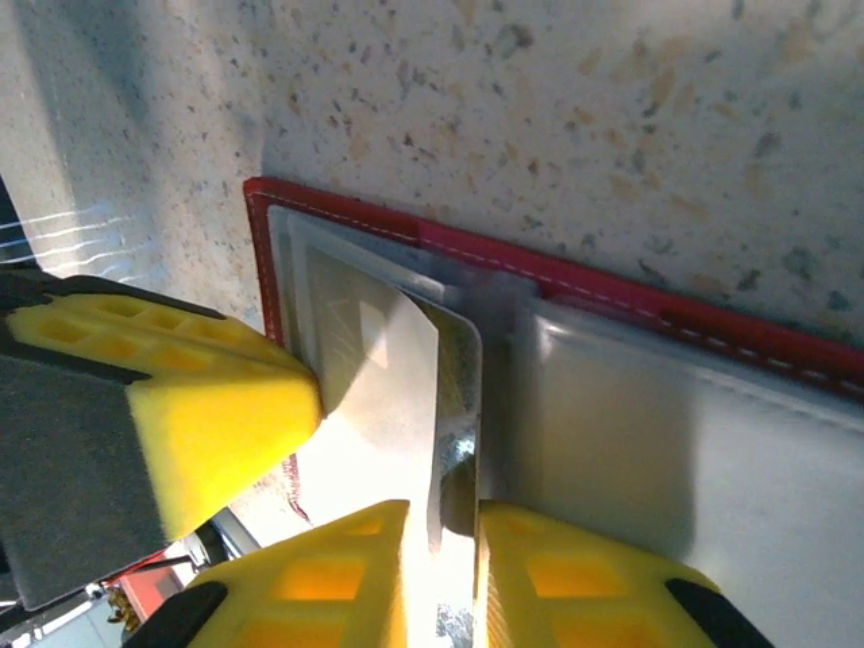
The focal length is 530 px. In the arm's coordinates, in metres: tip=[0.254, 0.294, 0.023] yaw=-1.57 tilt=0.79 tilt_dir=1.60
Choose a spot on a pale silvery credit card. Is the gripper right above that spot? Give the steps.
Pale silvery credit card: pixel (392, 392)
Going straight down, the gripper lands at: (461, 509)
Error right in the image: about -0.020 m
Error up in the image: about 0.016 m
Image right, in the arm's axes = (cos(yaw), sin(yaw)) = (cos(-1.57), sin(-1.57)) = (0.001, -1.000)
Image up, in the arm's axes = (-sin(yaw), cos(yaw)) = (1.000, 0.001)
Move = error right * image right + error up * image up = -0.020 * (0.001, -1.000) + 0.016 * (1.000, 0.001) = (0.016, 0.020) m
Goal = tip + move = (0.254, 0.294) + (0.016, 0.020) = (0.270, 0.314) m
Length of the move = sqrt(0.016^2 + 0.020^2) = 0.026 m
Lined up (within 0.02 m)? 0.026 >= 0.02, so no
